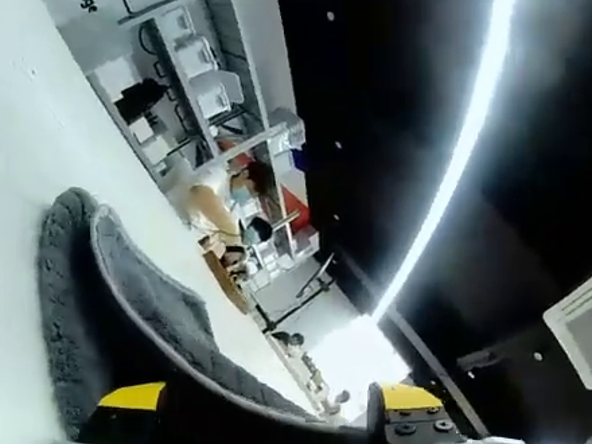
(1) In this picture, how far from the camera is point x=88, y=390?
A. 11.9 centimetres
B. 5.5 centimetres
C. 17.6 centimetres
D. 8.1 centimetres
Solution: D.
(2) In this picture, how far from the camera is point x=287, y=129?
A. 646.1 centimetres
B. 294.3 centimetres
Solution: B.
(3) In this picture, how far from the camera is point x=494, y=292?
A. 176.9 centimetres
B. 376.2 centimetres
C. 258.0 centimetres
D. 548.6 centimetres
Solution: C.
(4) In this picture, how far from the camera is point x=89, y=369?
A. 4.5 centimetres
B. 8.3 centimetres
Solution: B.
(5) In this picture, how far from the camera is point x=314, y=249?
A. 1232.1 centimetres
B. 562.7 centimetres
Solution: B.
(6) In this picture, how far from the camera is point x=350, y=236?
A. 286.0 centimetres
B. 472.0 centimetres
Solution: B.
